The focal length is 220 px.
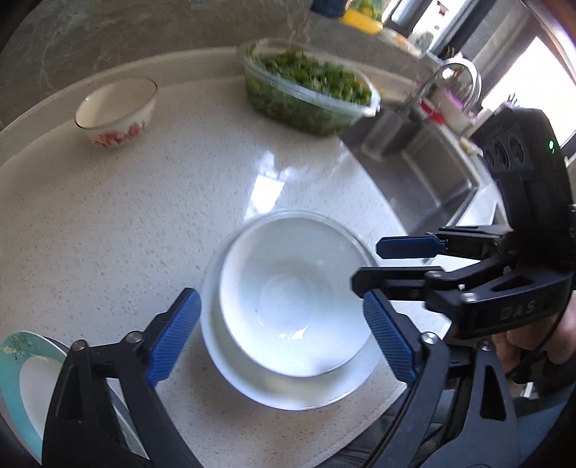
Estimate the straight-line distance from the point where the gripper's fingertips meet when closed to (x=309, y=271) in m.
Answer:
0.046

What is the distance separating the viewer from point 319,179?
27.2 centimetres

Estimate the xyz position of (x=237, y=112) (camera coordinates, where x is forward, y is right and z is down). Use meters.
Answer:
(0.283, -0.063, -0.179)

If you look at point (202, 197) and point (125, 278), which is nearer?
point (125, 278)

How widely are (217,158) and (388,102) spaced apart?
2.040 ft

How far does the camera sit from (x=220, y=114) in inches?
10.73

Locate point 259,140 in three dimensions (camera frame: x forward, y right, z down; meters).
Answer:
(0.270, -0.028, -0.125)

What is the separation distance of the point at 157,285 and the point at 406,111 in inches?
32.05

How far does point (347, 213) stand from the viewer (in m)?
0.262

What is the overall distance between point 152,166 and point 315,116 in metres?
0.223

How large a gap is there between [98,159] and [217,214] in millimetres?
172

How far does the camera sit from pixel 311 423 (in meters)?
0.155

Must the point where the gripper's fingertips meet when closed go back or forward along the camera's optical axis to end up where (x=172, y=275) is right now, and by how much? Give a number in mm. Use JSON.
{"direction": "forward", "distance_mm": 45}

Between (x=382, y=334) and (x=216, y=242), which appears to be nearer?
(x=382, y=334)

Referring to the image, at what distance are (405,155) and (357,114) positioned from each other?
696mm

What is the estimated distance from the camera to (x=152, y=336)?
0.229 ft

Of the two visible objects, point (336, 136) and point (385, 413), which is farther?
point (336, 136)

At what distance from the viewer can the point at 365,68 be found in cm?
49.6

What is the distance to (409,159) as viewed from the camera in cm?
78.1

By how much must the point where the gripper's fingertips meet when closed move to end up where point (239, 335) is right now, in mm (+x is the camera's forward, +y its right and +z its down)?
(-7, -24, 25)

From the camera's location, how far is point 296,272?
0.169 m

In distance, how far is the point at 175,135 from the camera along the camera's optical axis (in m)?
0.235

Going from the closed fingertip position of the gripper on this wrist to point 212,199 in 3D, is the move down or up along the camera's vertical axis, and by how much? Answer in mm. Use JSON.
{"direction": "up", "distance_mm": 72}

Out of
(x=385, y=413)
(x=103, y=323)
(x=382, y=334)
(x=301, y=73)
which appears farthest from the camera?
(x=301, y=73)

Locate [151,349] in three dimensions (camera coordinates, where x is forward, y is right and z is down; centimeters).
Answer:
(6.3, -4.7, 4.1)

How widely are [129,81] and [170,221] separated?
0.234 m

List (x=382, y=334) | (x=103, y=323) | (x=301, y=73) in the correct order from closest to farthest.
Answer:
(x=382, y=334) < (x=103, y=323) < (x=301, y=73)
